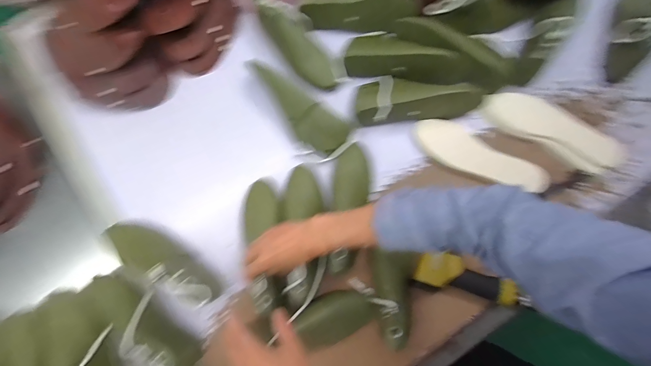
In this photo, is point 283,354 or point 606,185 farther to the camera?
point 606,185

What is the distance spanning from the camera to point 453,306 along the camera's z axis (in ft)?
1.686

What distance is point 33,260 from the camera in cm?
63.5

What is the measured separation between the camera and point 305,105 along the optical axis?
0.573 metres

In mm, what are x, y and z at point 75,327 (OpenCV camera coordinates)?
(-457, 265, 528)

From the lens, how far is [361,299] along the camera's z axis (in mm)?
525

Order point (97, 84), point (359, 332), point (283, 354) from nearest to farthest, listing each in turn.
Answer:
point (283, 354)
point (359, 332)
point (97, 84)

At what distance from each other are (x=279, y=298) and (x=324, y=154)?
0.927ft

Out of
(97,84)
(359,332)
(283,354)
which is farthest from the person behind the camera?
(97,84)

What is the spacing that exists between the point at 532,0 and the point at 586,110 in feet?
0.839

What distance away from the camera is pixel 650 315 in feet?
0.605

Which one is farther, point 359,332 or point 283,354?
point 359,332

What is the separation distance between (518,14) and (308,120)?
52.1 centimetres

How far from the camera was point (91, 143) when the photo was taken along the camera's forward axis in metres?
0.603

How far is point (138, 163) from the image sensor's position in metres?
0.605

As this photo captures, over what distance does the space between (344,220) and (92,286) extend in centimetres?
52.3

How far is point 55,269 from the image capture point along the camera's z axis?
0.643 m

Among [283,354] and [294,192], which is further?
[294,192]

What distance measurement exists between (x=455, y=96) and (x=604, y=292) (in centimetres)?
51.1

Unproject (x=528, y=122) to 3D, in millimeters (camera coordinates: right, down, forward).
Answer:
(398, -119, 566)

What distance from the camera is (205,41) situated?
0.635m

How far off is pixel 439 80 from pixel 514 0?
0.224 meters

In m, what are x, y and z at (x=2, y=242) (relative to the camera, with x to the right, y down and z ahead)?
(-0.699, 0.128, 0.622)
